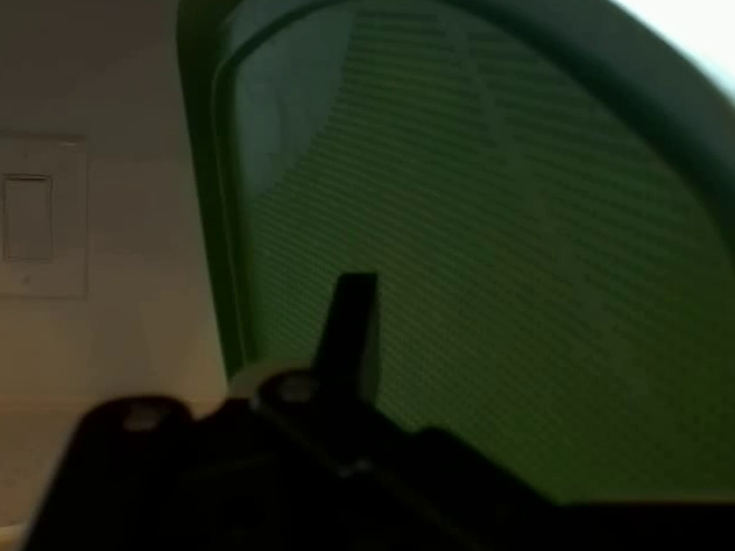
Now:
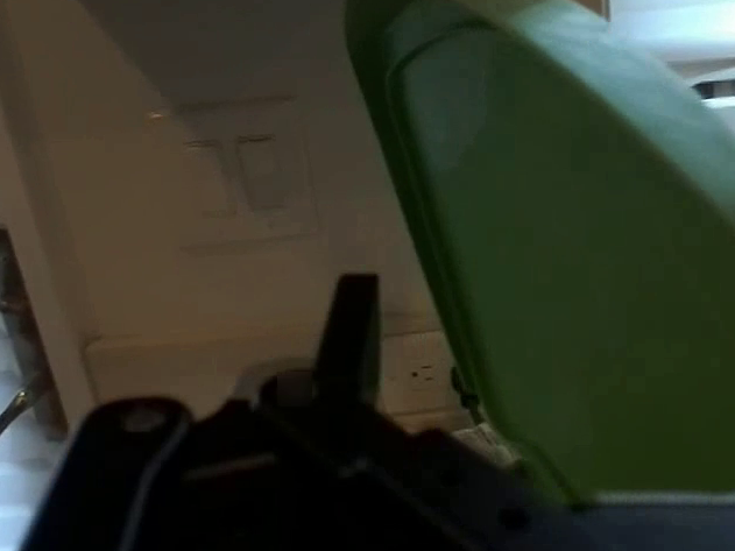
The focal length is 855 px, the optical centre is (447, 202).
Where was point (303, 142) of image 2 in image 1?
[85, 190]
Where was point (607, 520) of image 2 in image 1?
on the gripper
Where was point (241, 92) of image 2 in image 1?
[22, 123]
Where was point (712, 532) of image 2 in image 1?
on the gripper
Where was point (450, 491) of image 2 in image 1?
on the gripper
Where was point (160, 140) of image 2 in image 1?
out of view
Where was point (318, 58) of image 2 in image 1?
[121, 101]
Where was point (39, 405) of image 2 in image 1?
out of view
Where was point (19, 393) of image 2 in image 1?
out of view
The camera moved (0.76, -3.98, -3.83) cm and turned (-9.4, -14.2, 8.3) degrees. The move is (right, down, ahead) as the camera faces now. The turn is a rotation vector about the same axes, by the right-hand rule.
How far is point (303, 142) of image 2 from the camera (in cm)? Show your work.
In image 1: (85, 190)
Lens distortion: small
Corrected for the turn = (85, 190) rotated by (9.4, 14.2, -8.3) degrees = (305, 89)
Shift in y = 89 − 142 = -53 px
Pixels from centre = 89 − 202 = -113 px
Depth = (focal length × move down − pixels from centre × move ahead) ÷ shift = (855 × (-3.98) − (-113) × (-3.83)) ÷ (-53) = (-3402.9 − 432.79) ÷ (-53) = -3835.69 ÷ (-53) = 72.4 cm
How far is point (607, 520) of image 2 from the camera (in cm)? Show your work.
In image 1: it moves with the camera, so can't triangulate
Depth ≈ 9.4 cm
